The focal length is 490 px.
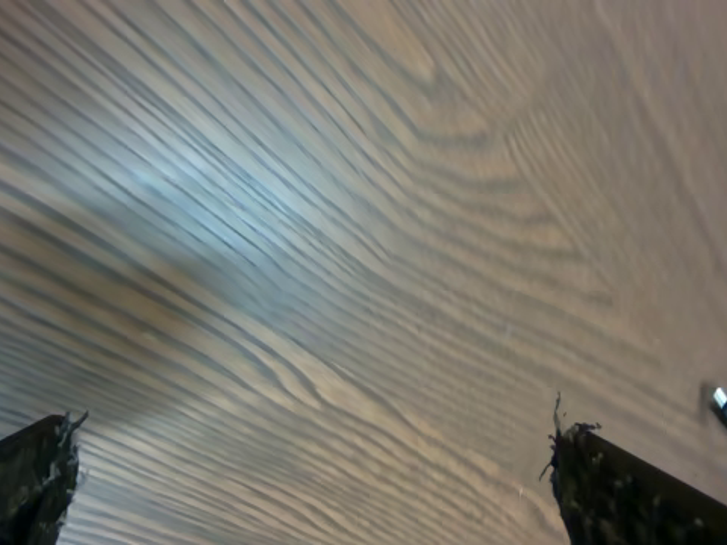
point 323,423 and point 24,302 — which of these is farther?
point 323,423

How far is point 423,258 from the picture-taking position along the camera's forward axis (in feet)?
0.702

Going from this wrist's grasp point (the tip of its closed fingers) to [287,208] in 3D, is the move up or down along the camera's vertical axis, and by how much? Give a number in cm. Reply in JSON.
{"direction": "up", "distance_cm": 5.7}

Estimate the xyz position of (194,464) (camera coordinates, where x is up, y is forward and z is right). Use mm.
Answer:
(-69, 172, -61)

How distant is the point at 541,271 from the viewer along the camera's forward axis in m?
0.259

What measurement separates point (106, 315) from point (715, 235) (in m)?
0.386

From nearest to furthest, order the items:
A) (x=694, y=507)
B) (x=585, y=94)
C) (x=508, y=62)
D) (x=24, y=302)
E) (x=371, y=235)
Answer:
(x=694, y=507) < (x=24, y=302) < (x=371, y=235) < (x=508, y=62) < (x=585, y=94)

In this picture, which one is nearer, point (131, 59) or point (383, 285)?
point (131, 59)

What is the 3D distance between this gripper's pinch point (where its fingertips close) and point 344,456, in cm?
12.4

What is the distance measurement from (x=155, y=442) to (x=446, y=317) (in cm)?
13.2

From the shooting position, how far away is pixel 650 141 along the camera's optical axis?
29.2cm

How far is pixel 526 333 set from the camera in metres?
0.262

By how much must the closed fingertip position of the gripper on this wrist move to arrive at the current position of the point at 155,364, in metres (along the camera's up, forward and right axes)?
(0.003, 0.063, -0.060)

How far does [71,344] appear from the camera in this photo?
14.3 cm

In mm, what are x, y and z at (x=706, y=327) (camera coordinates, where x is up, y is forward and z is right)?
(-40, 376, 248)

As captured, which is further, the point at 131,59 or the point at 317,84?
the point at 317,84

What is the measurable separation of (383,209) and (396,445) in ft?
0.354

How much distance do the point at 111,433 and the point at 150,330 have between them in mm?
36

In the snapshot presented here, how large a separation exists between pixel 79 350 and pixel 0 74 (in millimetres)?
80

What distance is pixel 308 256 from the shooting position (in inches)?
7.18

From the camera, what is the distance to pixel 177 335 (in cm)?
16.0

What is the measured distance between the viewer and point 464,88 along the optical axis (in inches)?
8.23

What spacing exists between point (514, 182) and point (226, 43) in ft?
0.473

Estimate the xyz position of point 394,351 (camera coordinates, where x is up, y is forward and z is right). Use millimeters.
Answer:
(-34, 214, 13)

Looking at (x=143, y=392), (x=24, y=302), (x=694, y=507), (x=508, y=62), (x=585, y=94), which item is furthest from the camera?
(x=585, y=94)

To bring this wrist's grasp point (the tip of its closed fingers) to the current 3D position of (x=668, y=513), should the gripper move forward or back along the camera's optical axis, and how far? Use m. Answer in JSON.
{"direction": "back", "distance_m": 0.025}

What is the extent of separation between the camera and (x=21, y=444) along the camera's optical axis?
7.4 centimetres
